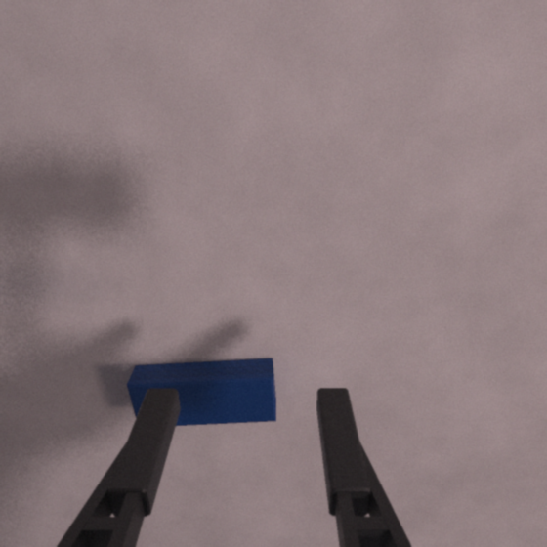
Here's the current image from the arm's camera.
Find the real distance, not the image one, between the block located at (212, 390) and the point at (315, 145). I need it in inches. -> My estimate is 5.4 inches.
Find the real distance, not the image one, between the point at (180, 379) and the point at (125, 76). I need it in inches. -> My estimate is 5.9 inches.
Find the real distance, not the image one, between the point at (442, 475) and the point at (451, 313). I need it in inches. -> My estimate is 5.0 inches.
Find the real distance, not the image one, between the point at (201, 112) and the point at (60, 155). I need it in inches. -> My estimate is 2.7 inches.
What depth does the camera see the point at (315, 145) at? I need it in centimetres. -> 19.6 centimetres, roughly.
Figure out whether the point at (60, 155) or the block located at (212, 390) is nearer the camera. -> The nearer one is the point at (60, 155).
